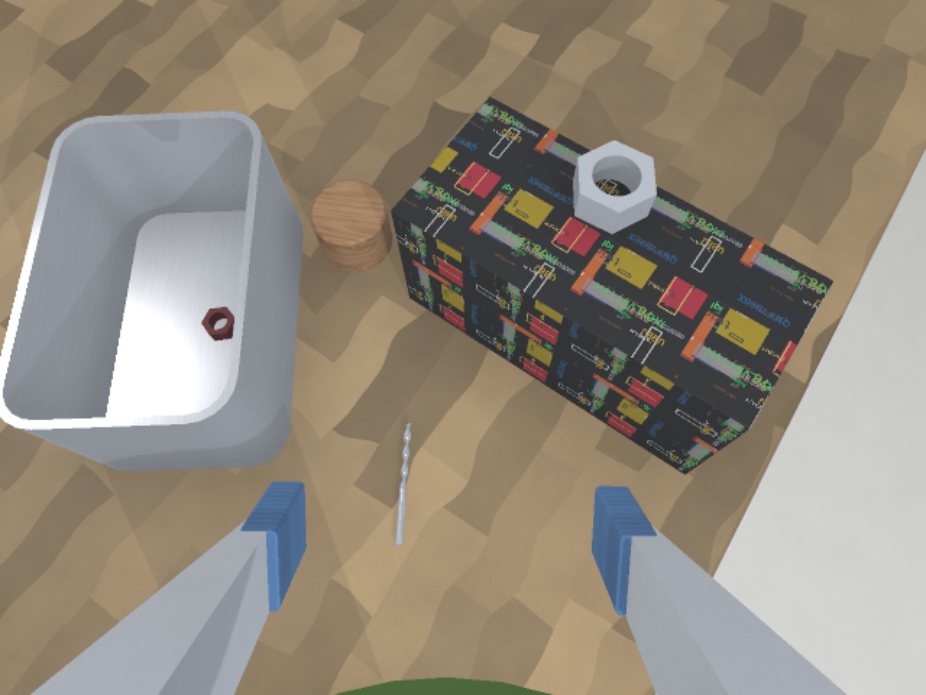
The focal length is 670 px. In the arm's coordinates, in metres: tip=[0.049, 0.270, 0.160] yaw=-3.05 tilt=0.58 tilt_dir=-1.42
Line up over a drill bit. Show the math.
Drill bit: pixel (402, 490)
Spot straight below the gripper: (463, 567)
Offset right in the picture ≈ -0.031 m
Offset up in the picture ≈ 0.036 m
Picture right, in the arm's axes = (cos(yaw), sin(yaw)) = (cos(-3.05), sin(-3.05)) = (-0.996, -0.091)
Picture up, in the arm's axes = (-sin(yaw), cos(yaw)) = (0.091, -0.996)
Move = offset right * picture right + offset up * picture up = -0.031 * (-0.996, -0.091) + 0.036 * (0.091, -0.996) = (0.034, -0.033) m
Target = tip + move = (0.049, 0.270) + (0.034, -0.033) = (0.083, 0.237) m
Distance to move = sqrt(0.034^2 + (-0.033)^2) = 0.047 m
Lined up before the move (within 0.02 m)? 0.047 >= 0.02, so no
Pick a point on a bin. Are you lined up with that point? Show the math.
Bin: pixel (151, 293)
Spot straight below the gripper: (463, 567)
Offset right in the picture ≈ -0.180 m
Offset up in the picture ≈ 0.148 m
Picture right, in the arm's axes = (cos(yaw), sin(yaw)) = (cos(-3.05), sin(-3.05)) = (-0.996, -0.091)
Picture up, in the arm's axes = (-sin(yaw), cos(yaw)) = (0.091, -0.996)
Move = offset right * picture right + offset up * picture up = -0.180 * (-0.996, -0.091) + 0.148 * (0.091, -0.996) = (0.193, -0.131) m
Target = tip + move = (0.049, 0.270) + (0.193, -0.131) = (0.242, 0.139) m
Distance to move = sqrt(0.193^2 + (-0.131)^2) = 0.233 m
Lined up (within 0.02 m)? 0.233 >= 0.02, so no
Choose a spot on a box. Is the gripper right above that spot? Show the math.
Box: pixel (598, 300)
Spot straight below the gripper: (463, 567)
Offset right in the picture ≈ 0.057 m
Offset up in the picture ≈ 0.100 m
Picture right, in the arm's axes = (cos(yaw), sin(yaw)) = (cos(-3.05), sin(-3.05)) = (-0.996, -0.091)
Picture up, in the arm's axes = (-sin(yaw), cos(yaw)) = (0.091, -0.996)
Move = offset right * picture right + offset up * picture up = 0.057 * (-0.996, -0.091) + 0.100 * (0.091, -0.996) = (-0.048, -0.105) m
Target = tip + move = (0.049, 0.270) + (-0.048, -0.105) = (0.001, 0.165) m
Distance to move = sqrt((-0.048)^2 + (-0.105)^2) = 0.115 m
Lined up (within 0.02 m)? 0.115 >= 0.02, so no
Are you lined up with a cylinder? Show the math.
Cylinder: pixel (352, 225)
Spot straight below the gripper: (463, 567)
Offset right in the picture ≈ -0.061 m
Offset up in the picture ≈ 0.174 m
Picture right, in the arm's axes = (cos(yaw), sin(yaw)) = (cos(-3.05), sin(-3.05)) = (-0.996, -0.091)
Picture up, in the arm's axes = (-sin(yaw), cos(yaw)) = (0.091, -0.996)
Move = offset right * picture right + offset up * picture up = -0.061 * (-0.996, -0.091) + 0.174 * (0.091, -0.996) = (0.077, -0.168) m
Target = tip + move = (0.049, 0.270) + (0.077, -0.168) = (0.126, 0.102) m
Distance to move = sqrt(0.077^2 + (-0.168)^2) = 0.185 m
Lined up (within 0.02 m)? 0.185 >= 0.02, so no
